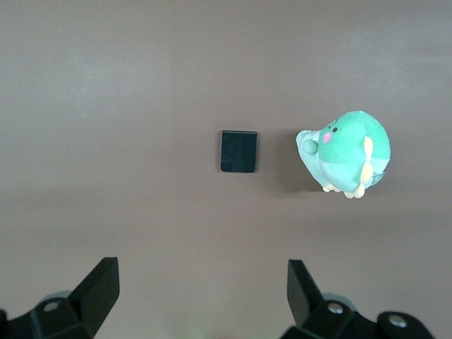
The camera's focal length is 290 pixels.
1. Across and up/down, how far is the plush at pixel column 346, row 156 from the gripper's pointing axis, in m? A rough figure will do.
Go 0.19 m right and 0.04 m up.
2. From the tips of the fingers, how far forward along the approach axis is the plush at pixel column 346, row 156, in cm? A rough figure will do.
26 cm in the pointing direction.
